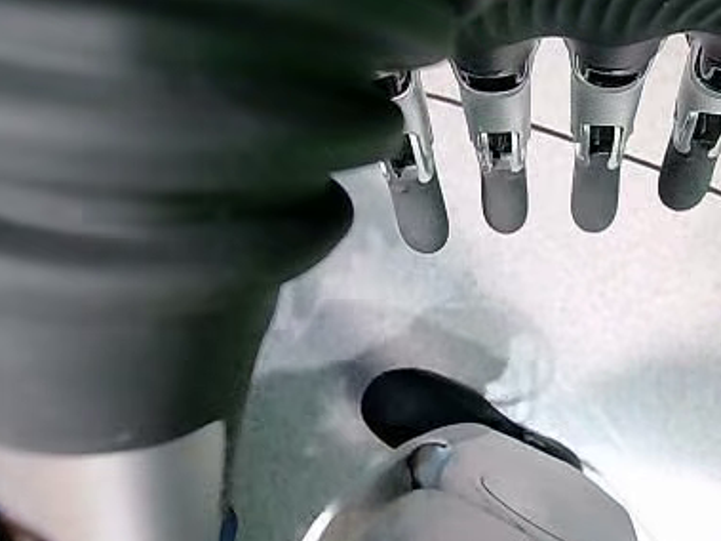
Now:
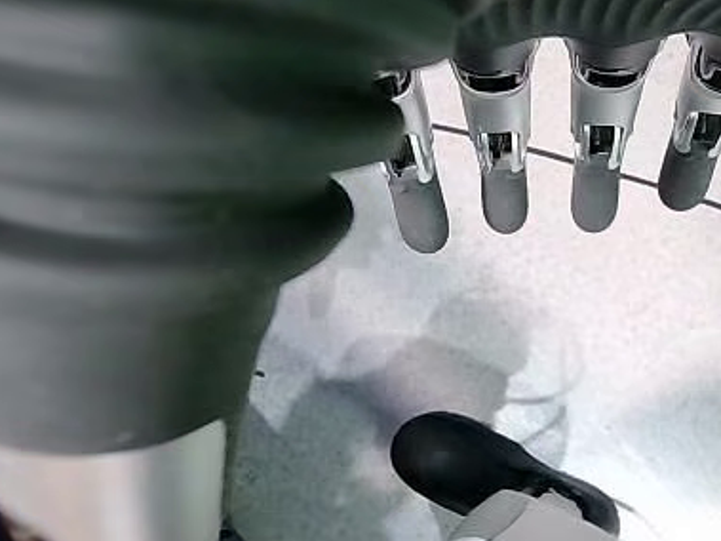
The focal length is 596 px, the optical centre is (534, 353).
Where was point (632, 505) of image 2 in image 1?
[594, 465]
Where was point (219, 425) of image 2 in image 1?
on the gripper
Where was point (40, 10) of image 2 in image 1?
on the gripper
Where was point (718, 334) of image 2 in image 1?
[683, 300]
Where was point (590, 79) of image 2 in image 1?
on the gripper
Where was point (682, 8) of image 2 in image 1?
on the gripper
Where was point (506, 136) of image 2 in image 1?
on the gripper
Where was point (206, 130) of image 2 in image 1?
on the gripper
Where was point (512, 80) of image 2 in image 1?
on the gripper
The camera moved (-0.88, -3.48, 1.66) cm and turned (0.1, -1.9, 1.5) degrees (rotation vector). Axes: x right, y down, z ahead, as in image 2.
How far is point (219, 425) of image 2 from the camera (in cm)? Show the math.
In image 1: it moves with the camera, so can't triangulate
Estimated depth ≈ 6.7 cm
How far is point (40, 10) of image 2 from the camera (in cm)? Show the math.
In image 1: it moves with the camera, so can't triangulate
Estimated depth ≈ 3.8 cm
